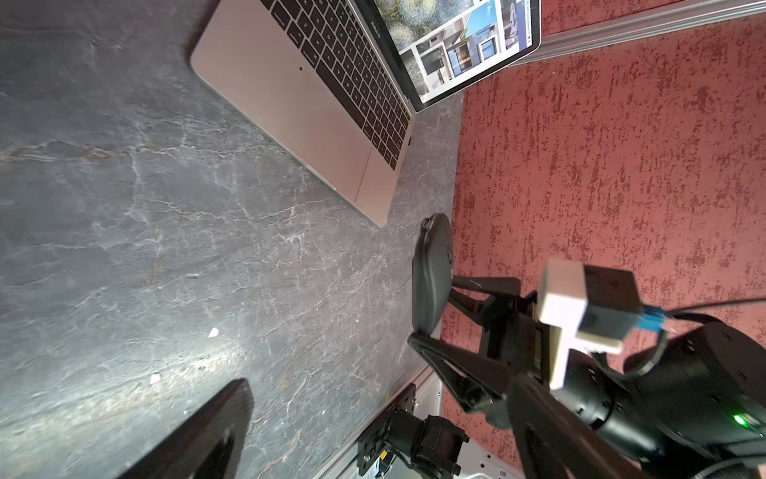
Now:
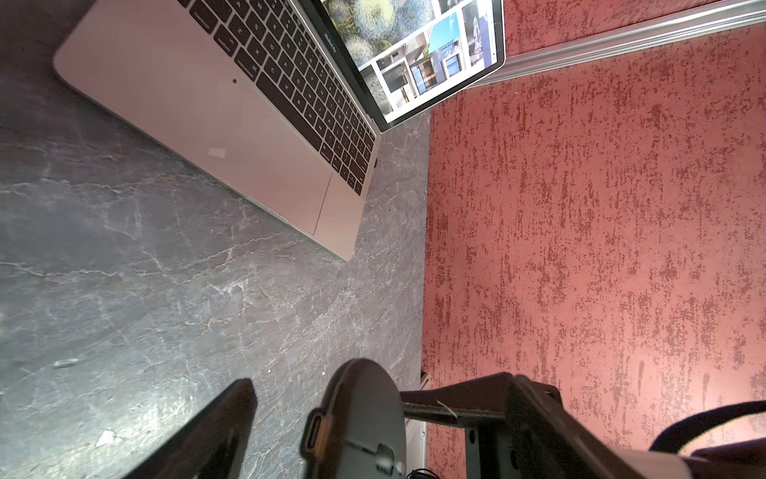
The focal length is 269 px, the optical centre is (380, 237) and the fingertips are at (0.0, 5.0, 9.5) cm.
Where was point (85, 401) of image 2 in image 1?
[203, 304]
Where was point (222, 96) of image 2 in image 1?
[293, 81]
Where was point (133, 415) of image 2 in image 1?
[229, 321]
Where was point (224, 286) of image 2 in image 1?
[288, 236]
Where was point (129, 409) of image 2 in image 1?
[227, 316]
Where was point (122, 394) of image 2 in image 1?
[223, 304]
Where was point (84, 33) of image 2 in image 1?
[208, 37]
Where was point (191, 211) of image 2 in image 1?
[267, 175]
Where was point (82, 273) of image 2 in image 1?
[202, 214]
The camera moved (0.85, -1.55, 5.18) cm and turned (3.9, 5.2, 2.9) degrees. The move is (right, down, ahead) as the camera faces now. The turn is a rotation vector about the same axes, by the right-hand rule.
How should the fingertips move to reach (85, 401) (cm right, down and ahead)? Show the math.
Same point in image 1: (203, 304)
Lens distortion: small
Without the rotation = (203, 304) rotated by (-3.9, -5.2, -2.9) degrees = (166, 340)
Parallax in x = 166 - 85 = 81 px
Pixels from centre = 166 - 380 = -214 px
Depth = (focal length * move right - pixels from centre * move ahead) / parallax = (269 * 0.85 - (-214) * 5.18) / 81 = (228.65 - (-1108.52)) / 81 = 1337.17 / 81 = 16.5 cm
Right of the camera: about -18.2 cm
Down from the camera: about 9.4 cm
Offset = (right, down, depth) - fingertips = (-18.2, 9.4, 16.5) - (0.0, 5.0, 9.5) = (-18.2, 4.4, 7.0) cm
Between the fingers? no
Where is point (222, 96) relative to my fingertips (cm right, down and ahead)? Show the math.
Same point in image 1: (293, 81)
Lens distortion: small
Without the rotation = (293, 81) rotated by (-3.9, -5.2, -2.9) degrees = (261, 105)
Parallax in x = 261 - 222 = 39 px
Pixels from centre = 261 - 380 = -119 px
Depth = (focal length * move right - pixels from centre * move ahead) / parallax = (269 * 0.85 - (-119) * 5.18) / 39 = (228.65 - (-616.42)) / 39 = 845.07 / 39 = 21.7 cm
Right of the camera: about -12.7 cm
Down from the camera: about -10.6 cm
Offset = (right, down, depth) - fingertips = (-12.7, -10.6, 21.7) - (0.0, 5.0, 9.5) = (-12.7, -15.6, 12.2) cm
Between the fingers? no
